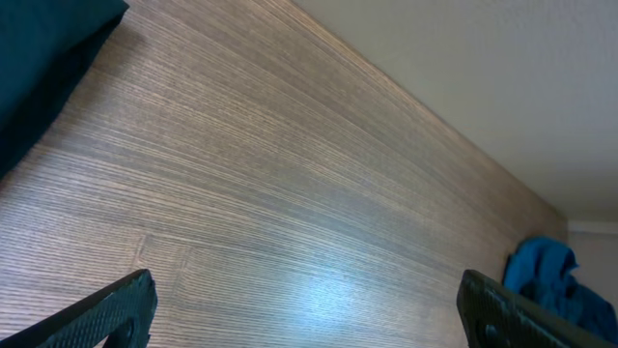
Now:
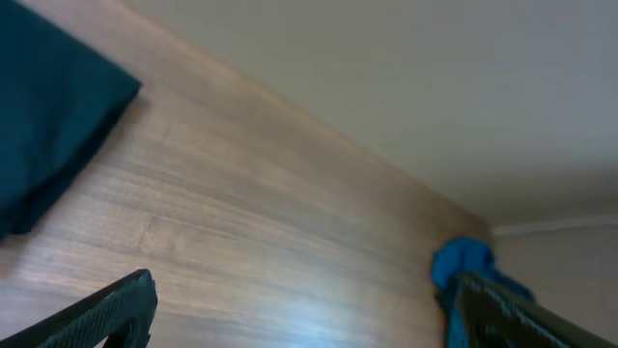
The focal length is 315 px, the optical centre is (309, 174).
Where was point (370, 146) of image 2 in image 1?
[453, 117]
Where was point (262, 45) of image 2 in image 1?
out of view
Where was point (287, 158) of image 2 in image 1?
[347, 133]
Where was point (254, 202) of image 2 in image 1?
[299, 202]
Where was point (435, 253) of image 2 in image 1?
[506, 257]
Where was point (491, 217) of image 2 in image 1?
[574, 211]
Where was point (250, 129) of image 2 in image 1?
[299, 88]
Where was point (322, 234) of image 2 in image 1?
[383, 243]
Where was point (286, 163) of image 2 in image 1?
[345, 142]
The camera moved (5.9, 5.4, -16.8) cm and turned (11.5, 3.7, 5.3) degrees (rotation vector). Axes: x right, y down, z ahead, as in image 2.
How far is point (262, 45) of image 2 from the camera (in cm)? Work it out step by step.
In image 1: out of view, so can't triangulate
Estimated depth ≈ 48.7 cm
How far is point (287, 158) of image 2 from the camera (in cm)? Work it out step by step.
In image 1: (347, 133)
Lens distortion: small
Without the rotation = (347, 133) rotated by (-11.5, -3.7, -5.3) degrees = (325, 194)
Shift in x = 325 - 287 = 38 px
Pixels from centre = 325 - 309 = 16 px
Depth = (focal length × move right - pixels from centre × move ahead) / shift = (315 × 5.9 - 16 × (-16.8)) / 38 = (1858.5 - (-268.8)) / 38 = 2127.3 / 38 = 56.0 cm
